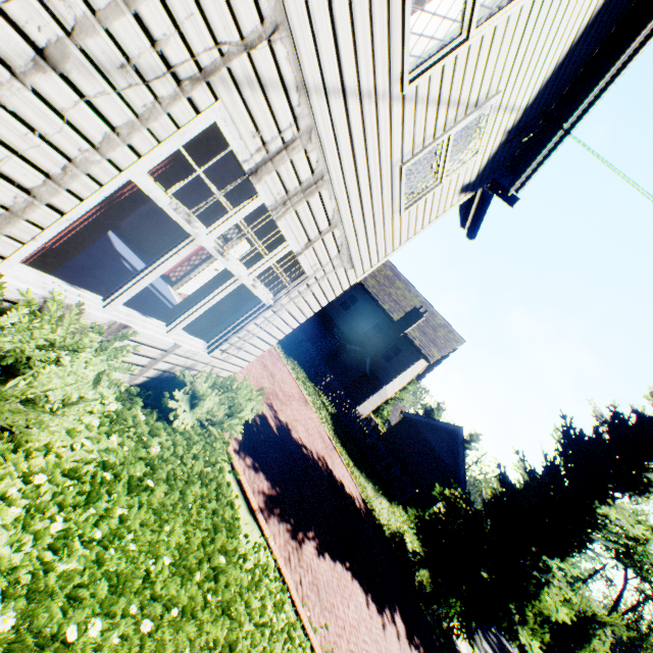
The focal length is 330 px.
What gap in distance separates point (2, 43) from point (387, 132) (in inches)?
120

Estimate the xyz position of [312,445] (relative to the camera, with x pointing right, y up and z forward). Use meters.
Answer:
(-0.51, -4.41, 12.12)

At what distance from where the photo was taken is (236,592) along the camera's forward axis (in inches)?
163

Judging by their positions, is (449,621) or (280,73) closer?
(280,73)

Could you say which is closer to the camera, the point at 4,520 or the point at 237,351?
the point at 4,520

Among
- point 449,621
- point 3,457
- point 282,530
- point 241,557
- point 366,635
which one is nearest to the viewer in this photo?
point 3,457

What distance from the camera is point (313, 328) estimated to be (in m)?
25.1

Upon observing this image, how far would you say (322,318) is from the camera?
25156 millimetres

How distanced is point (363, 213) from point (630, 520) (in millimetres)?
18020

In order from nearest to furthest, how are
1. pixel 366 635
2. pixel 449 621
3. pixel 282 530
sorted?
pixel 282 530
pixel 366 635
pixel 449 621

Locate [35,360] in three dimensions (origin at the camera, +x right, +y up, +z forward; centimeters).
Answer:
(-211, -25, 236)

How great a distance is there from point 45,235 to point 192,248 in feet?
3.76

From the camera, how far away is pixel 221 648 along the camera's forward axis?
356 cm

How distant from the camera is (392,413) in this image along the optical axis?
67.9m

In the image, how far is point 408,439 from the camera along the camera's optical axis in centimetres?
2155

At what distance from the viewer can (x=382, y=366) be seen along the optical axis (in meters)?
23.2

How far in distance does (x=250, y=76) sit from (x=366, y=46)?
105 centimetres

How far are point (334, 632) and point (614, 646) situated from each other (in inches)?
4607

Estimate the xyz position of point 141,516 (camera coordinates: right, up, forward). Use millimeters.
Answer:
(-1682, -1728, 2965)

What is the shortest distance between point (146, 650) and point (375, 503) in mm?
15994

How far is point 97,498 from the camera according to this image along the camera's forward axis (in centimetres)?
253

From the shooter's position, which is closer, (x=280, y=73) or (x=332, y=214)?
(x=280, y=73)

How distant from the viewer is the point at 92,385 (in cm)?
292
